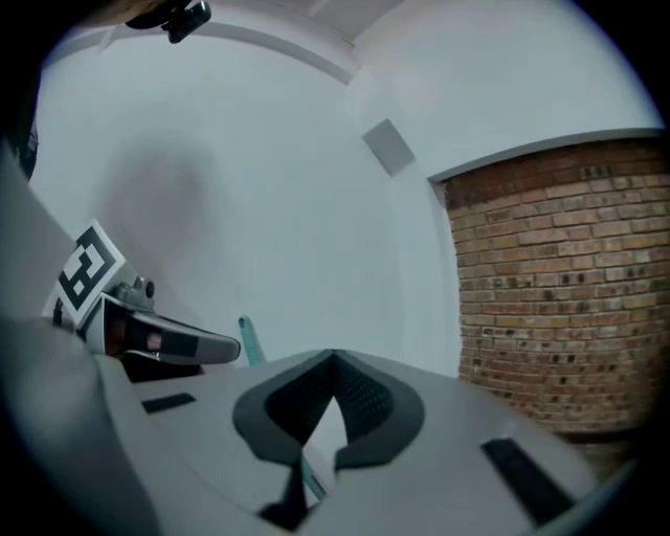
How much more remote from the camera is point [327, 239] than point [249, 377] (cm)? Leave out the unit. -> 35.7
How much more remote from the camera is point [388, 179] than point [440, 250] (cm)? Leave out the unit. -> 10.5
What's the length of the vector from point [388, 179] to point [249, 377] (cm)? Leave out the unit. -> 81.3
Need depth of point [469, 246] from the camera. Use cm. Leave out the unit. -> 59.2
